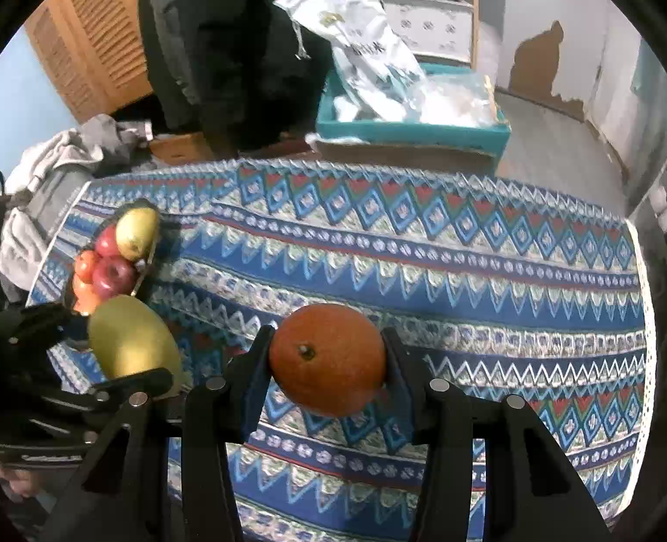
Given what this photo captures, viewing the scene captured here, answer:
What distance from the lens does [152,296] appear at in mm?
275

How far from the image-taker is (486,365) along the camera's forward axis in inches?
8.03

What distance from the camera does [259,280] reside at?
0.862ft

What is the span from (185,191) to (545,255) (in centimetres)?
49.0

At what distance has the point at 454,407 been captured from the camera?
0.064m

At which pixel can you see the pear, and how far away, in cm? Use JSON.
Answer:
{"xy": [130, 346], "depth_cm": 11.6}

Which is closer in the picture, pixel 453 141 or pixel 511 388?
pixel 511 388

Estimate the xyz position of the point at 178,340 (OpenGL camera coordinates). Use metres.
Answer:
(-0.152, -0.070, -0.226)

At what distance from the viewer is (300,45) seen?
0.356 meters

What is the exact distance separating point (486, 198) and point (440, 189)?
5.7 cm

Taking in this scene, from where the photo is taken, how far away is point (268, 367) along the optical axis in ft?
0.324

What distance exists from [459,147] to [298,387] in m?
0.461

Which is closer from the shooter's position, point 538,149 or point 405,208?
point 405,208

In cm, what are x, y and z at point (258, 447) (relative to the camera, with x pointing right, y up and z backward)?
(-6.3, -15.3, -18.8)

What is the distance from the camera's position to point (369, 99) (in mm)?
424

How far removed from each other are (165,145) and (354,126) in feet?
2.625

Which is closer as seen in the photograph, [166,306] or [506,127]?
[166,306]

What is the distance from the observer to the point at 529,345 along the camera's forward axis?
201 mm
